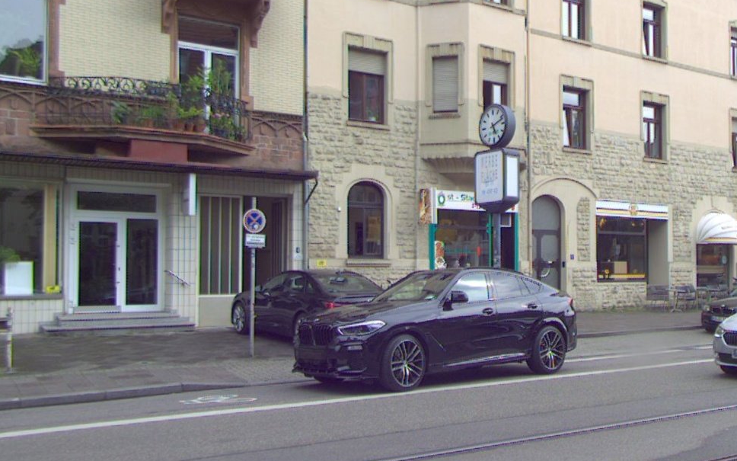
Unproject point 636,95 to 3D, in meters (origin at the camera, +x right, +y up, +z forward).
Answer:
(9.38, 4.53, 25.52)

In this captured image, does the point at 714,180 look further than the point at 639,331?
Yes

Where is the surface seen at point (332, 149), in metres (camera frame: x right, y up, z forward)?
(-0.90, 2.01, 19.79)

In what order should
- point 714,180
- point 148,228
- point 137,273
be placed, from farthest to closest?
point 714,180 > point 137,273 > point 148,228

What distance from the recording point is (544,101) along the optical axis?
76.8ft

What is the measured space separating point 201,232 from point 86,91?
3.85 m

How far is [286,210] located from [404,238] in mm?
3506

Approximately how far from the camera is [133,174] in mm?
17437

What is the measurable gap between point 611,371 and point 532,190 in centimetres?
1261

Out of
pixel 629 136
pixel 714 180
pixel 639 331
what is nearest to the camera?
pixel 639 331

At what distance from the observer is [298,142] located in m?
19.3

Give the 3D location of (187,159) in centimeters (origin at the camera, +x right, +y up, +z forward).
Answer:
(-393, 149, 1705)

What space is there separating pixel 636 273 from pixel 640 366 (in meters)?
14.1

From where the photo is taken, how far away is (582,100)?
80.1ft

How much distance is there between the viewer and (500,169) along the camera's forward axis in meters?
16.6

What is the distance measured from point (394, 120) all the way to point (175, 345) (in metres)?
9.41

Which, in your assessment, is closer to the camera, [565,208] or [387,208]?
[387,208]

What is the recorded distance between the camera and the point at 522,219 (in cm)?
2266

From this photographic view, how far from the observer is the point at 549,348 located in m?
11.8

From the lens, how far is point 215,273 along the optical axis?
18558mm

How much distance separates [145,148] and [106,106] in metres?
1.13

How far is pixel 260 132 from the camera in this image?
18916 millimetres

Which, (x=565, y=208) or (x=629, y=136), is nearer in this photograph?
(x=565, y=208)
